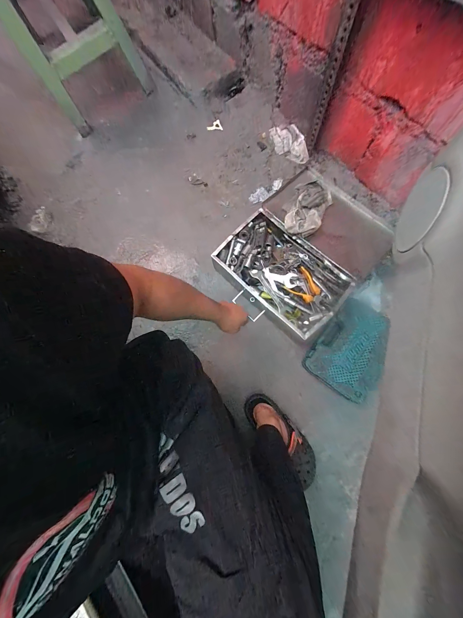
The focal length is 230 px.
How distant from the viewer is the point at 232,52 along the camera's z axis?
2.973 ft

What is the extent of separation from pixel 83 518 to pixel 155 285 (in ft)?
0.90

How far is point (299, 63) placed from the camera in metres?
0.75

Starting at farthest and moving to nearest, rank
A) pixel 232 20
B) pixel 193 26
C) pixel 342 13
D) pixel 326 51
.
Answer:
pixel 193 26 → pixel 232 20 → pixel 326 51 → pixel 342 13

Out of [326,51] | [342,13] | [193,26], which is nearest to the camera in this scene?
[342,13]

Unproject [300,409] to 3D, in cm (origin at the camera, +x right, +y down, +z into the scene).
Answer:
(21.2, 30.9, 70.1)

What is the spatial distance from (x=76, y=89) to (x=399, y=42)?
1176 mm

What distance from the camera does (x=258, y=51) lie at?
82.6 cm

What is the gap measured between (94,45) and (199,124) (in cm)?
42.5

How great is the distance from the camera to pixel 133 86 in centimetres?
98.2

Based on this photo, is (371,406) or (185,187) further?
(185,187)

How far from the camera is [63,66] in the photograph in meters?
0.90

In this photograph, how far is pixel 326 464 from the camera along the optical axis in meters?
0.67

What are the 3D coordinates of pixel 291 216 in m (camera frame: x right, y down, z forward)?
(0.189, -0.287, 0.710)

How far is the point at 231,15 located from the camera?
0.83m

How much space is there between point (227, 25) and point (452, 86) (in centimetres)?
83.9

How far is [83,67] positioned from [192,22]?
1.558 ft

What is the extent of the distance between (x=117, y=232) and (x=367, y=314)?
0.99 metres

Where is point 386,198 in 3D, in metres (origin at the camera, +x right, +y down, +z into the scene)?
(0.539, -0.383, 0.791)

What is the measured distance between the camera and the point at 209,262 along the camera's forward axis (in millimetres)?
847

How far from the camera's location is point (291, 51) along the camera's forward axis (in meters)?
0.74

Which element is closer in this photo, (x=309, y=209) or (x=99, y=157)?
(x=309, y=209)

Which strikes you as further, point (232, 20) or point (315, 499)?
point (232, 20)
